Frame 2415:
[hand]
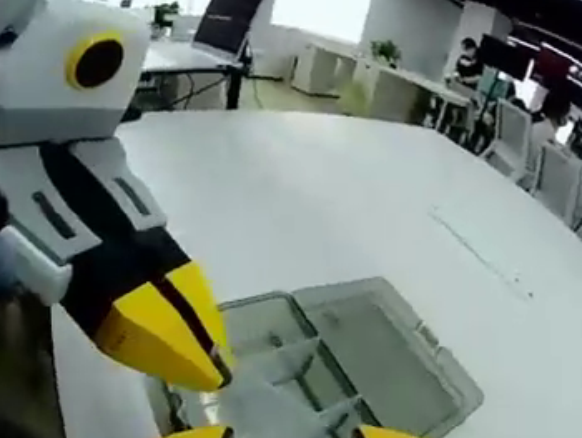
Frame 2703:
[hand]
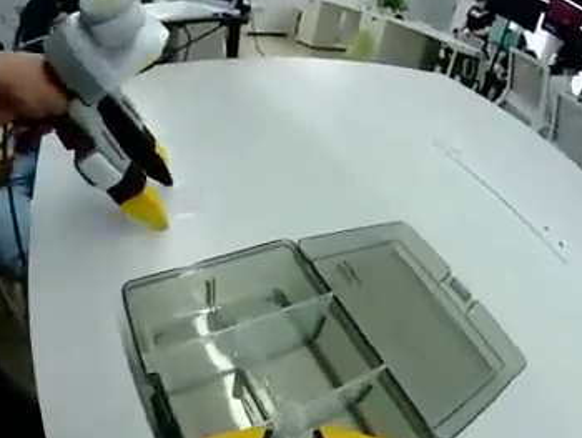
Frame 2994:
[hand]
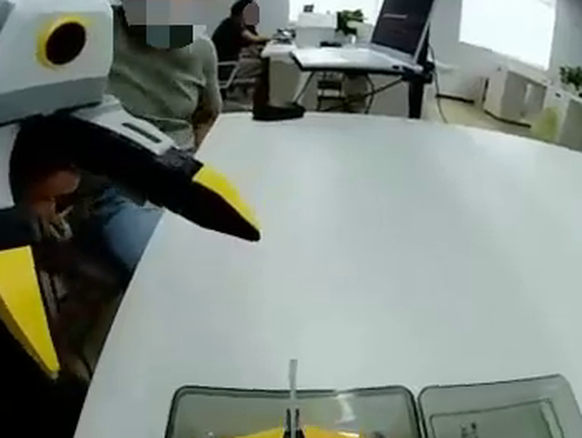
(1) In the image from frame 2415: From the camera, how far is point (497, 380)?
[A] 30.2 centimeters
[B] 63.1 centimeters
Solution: A
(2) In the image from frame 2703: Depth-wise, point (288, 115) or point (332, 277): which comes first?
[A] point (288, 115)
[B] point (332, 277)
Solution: B
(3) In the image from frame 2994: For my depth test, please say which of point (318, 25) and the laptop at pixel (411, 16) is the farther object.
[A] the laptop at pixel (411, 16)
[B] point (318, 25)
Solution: B
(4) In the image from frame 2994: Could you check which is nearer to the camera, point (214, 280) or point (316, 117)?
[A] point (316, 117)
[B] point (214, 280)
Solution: B
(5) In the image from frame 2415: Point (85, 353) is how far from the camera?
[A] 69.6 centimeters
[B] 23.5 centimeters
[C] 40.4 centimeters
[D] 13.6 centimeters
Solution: B
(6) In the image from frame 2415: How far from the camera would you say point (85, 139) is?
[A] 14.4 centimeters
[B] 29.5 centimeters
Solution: A
